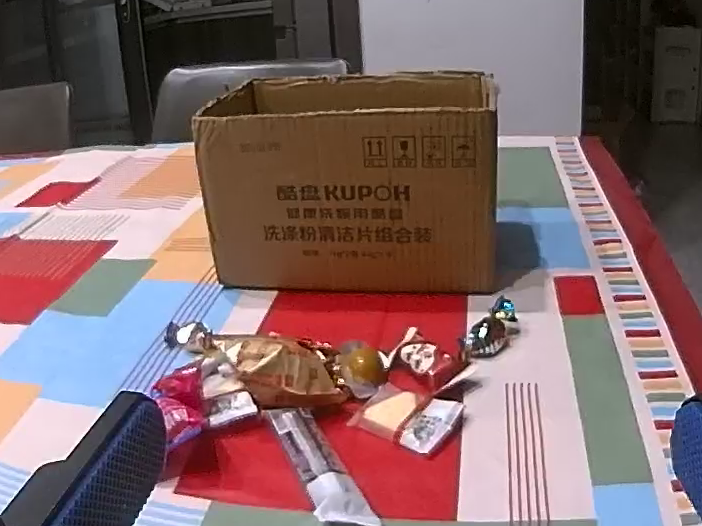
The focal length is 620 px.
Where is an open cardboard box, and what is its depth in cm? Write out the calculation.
Pixel: (351, 204)
Edge pixels: (200, 183), (497, 183)
Span in the image = 497 - 200 = 297 px
Real span ≈ 23.2 cm
Depth = focal length × real span / span in the image = 620 × 23.2 / 297 = 48.4 cm
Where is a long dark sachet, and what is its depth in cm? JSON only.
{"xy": [326, 469], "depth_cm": 30.0}
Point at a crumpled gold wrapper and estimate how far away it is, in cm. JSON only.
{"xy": [281, 369], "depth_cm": 35.5}
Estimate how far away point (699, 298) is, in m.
1.773
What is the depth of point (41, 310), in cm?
48.2
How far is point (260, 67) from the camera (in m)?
1.011
